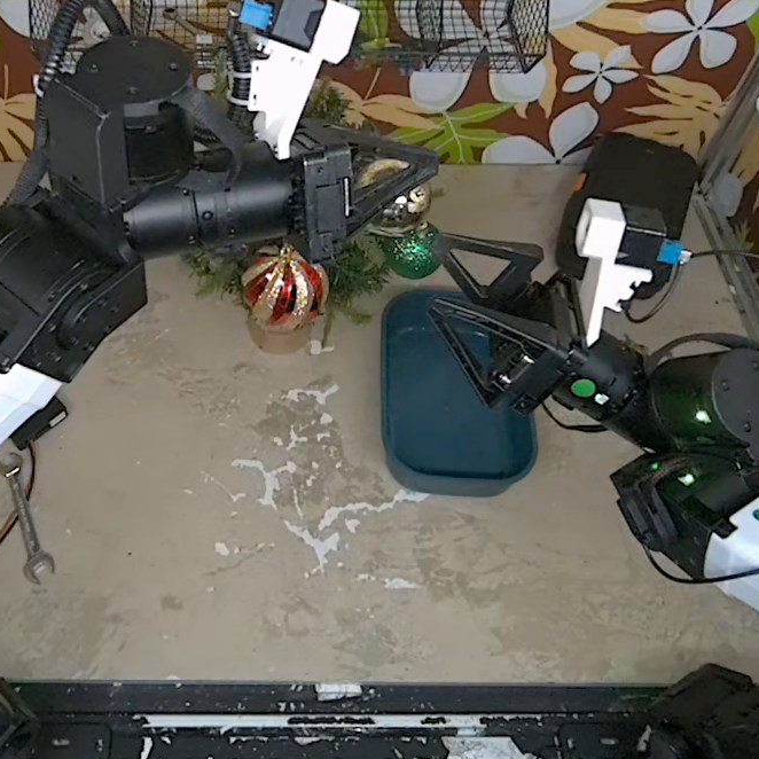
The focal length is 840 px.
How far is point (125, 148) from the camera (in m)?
0.406
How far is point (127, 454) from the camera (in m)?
0.951
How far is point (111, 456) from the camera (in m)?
0.947
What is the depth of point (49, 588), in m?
0.863
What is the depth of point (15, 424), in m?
0.428
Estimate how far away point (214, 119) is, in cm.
40.2
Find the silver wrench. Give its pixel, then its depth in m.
(9, 464), 0.936 m
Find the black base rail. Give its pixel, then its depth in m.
(357, 745), 0.774 m
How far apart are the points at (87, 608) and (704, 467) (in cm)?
60.0
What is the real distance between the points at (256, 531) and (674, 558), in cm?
44.2
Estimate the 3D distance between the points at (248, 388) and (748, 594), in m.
0.584
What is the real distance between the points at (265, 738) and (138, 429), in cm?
35.2
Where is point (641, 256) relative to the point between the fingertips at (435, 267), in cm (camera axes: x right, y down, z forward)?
11.8, -0.8, -5.3
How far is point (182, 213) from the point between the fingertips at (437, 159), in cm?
16.4
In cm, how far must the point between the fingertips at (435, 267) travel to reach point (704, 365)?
17.5
